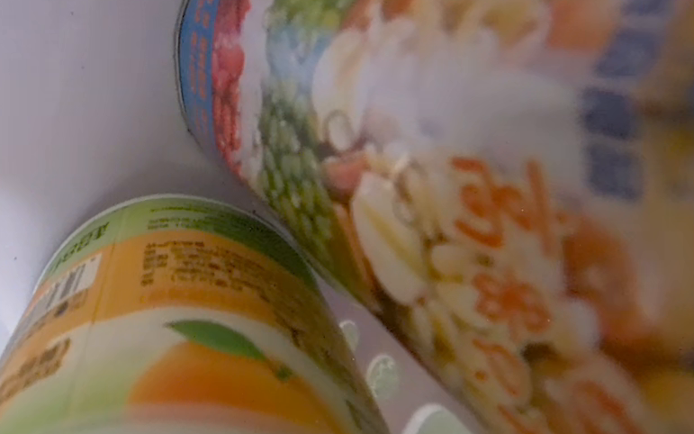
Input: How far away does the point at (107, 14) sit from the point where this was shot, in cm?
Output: ~12.9 cm
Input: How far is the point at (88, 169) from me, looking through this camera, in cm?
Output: ~13.7 cm
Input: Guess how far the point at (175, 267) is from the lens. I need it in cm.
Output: ~9.8 cm
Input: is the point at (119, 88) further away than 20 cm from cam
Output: No
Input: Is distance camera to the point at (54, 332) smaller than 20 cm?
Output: Yes
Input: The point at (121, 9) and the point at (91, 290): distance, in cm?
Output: ~6.8 cm
